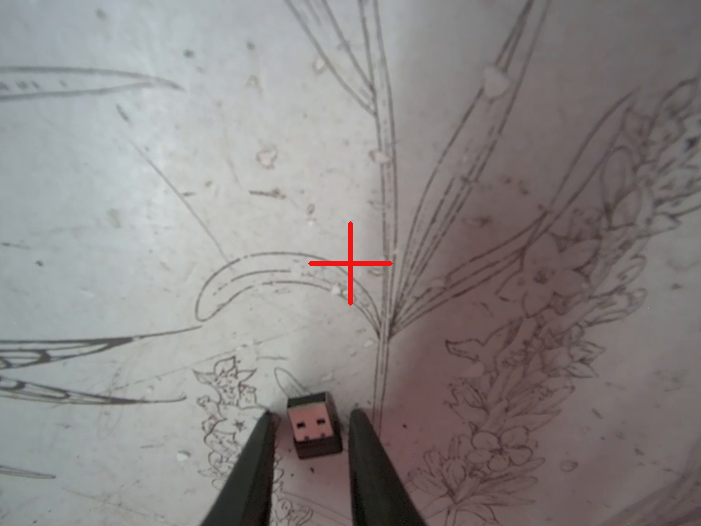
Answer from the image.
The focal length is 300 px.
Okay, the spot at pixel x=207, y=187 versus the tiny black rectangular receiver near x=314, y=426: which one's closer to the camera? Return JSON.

{"result": "spot at pixel x=207, y=187"}

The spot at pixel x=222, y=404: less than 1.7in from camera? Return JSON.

{"result": false}

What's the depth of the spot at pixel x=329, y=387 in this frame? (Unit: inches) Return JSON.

{"result_in": 3.6}

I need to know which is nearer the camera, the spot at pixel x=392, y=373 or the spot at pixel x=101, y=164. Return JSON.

{"result": "spot at pixel x=101, y=164"}

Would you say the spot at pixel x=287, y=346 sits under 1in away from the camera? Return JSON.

{"result": false}

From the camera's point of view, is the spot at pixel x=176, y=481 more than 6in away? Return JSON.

{"result": false}

